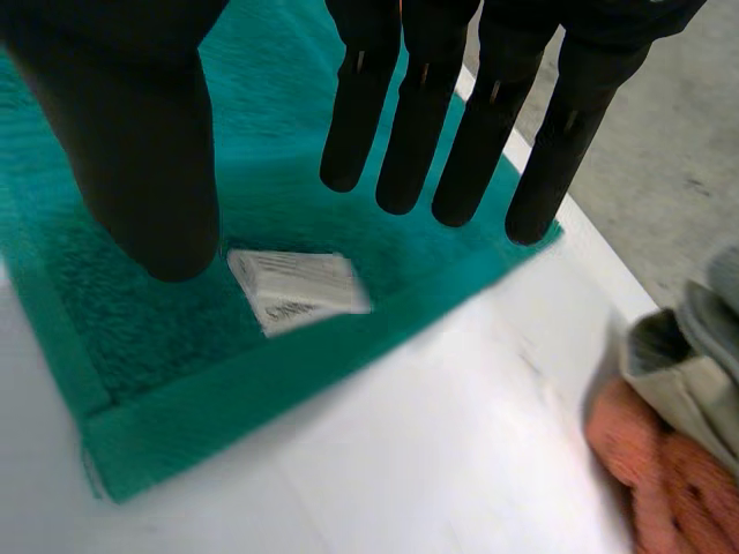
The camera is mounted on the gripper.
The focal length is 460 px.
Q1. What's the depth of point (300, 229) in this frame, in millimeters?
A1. Approx. 176 mm.

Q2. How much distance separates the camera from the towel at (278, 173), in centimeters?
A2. Approx. 19 cm.

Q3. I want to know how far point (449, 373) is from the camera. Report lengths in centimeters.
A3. Approx. 19 cm.

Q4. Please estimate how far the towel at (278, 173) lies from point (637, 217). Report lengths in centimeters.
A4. Approx. 51 cm.

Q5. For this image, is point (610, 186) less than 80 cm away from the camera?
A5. Yes.

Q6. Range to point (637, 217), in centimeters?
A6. Approx. 54 cm.

